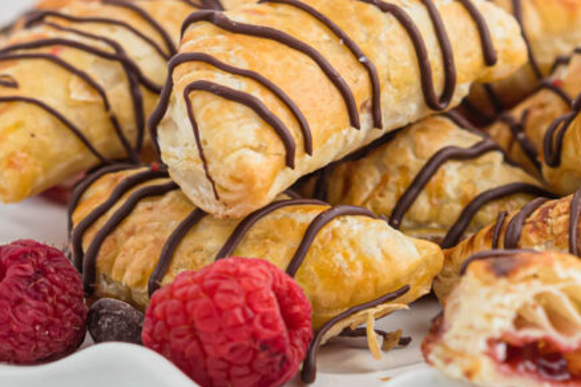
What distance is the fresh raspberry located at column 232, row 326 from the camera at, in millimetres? Around 265 millimetres.
